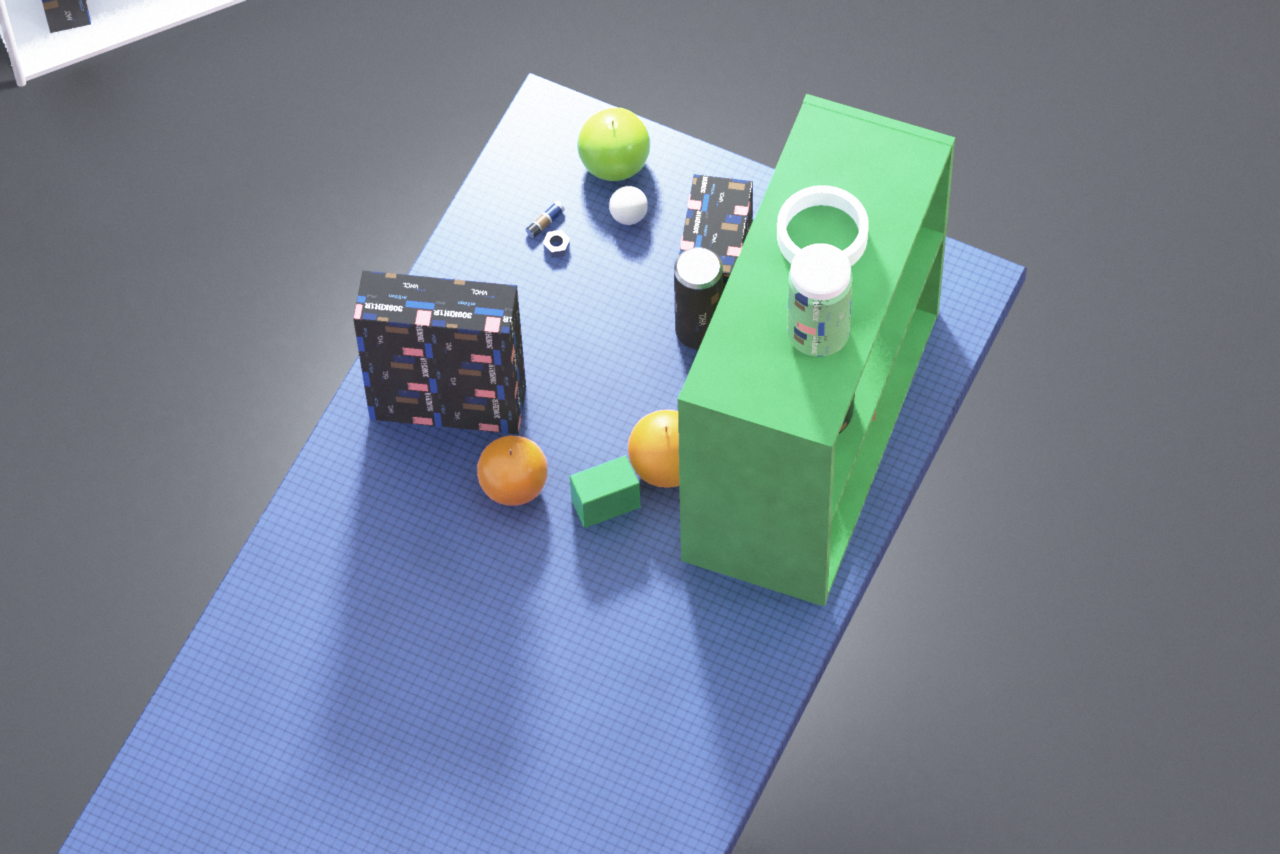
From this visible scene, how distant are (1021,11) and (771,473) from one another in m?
1.679

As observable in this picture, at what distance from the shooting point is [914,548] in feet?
16.254

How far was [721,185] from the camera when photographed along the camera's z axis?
4250mm

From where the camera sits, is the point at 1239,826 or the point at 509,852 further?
the point at 1239,826

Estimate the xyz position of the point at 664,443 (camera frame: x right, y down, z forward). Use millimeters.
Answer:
(26, 18, 4089)

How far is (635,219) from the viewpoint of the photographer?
4292mm

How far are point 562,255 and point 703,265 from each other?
0.746ft

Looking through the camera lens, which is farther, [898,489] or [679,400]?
[898,489]

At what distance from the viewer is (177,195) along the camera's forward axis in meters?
5.247

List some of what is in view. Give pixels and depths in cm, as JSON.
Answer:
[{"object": "block", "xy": [605, 491], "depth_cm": 408.5}]

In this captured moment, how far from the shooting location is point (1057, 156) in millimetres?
5250

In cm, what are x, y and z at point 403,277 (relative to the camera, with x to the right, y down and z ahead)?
(-24.8, -15.7, 403.8)

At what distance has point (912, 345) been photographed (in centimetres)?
421.9

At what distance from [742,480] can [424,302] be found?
0.396m

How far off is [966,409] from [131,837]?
1520 mm

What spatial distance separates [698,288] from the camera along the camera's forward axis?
4119 millimetres

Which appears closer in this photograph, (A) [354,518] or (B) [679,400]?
(B) [679,400]

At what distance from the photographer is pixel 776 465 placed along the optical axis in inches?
151.51
